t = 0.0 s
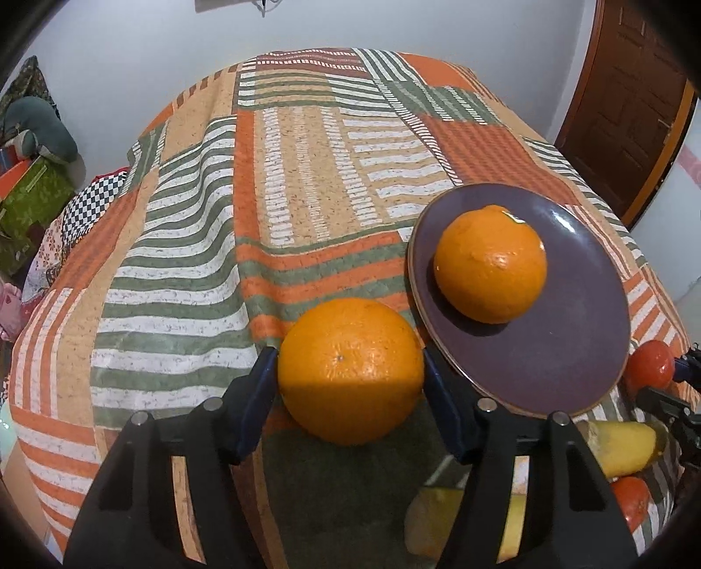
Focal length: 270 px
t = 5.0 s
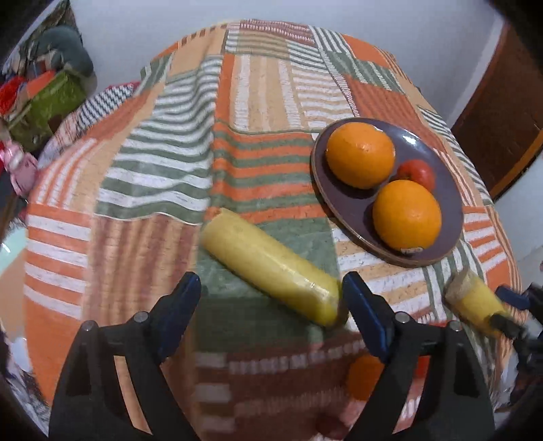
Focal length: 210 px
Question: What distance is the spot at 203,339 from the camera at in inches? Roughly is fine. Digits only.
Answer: 5

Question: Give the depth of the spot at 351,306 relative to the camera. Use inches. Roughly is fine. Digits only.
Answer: 4

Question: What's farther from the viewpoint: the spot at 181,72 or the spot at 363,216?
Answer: spot at 181,72

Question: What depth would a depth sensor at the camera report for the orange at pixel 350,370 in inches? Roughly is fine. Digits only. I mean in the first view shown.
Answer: 4

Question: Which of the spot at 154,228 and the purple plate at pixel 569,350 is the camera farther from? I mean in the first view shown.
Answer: spot at 154,228

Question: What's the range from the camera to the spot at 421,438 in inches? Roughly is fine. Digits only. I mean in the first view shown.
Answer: 4

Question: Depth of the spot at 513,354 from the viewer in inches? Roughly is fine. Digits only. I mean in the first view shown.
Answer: 5

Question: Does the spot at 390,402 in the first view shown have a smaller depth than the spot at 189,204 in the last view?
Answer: yes

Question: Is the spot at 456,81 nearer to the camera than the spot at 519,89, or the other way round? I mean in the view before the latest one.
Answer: spot at 456,81

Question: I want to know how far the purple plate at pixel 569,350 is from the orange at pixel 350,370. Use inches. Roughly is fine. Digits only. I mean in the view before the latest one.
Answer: 6

